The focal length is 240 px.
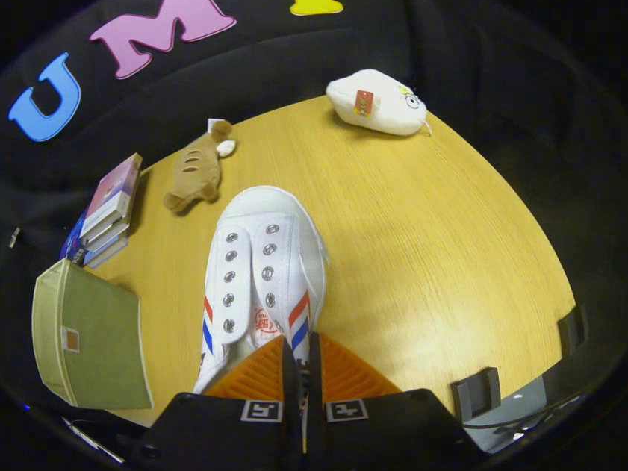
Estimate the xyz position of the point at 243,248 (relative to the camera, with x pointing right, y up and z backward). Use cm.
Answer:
(-4.6, -1.0, -15.8)

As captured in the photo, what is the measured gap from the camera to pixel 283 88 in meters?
0.596

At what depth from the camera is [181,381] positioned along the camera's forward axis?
0.843 feet

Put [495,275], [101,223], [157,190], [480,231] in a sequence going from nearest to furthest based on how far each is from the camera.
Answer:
[495,275]
[480,231]
[101,223]
[157,190]

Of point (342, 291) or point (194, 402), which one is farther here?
point (342, 291)

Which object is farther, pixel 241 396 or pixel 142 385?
pixel 142 385

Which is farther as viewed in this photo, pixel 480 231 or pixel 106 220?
pixel 106 220

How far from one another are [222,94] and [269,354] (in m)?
0.729

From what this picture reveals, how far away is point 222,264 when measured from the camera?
0.498 ft

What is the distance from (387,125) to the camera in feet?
1.218

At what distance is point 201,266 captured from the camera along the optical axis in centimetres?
36.3

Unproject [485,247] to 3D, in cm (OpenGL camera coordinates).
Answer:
(22.8, -1.7, -26.9)

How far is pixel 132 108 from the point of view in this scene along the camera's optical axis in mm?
463

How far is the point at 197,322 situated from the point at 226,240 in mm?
230

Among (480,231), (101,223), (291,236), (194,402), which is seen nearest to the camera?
(194,402)

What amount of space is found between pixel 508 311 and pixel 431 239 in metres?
0.153

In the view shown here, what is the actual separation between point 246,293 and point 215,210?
33.8 cm

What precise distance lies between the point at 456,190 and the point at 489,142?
1.576ft

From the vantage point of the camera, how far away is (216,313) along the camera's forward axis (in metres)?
0.131

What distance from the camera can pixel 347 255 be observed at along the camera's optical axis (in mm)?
314

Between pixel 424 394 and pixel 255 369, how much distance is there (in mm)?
77

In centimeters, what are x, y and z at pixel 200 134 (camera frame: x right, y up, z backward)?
(-34.4, 35.7, -63.6)

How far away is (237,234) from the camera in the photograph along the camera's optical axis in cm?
16.6
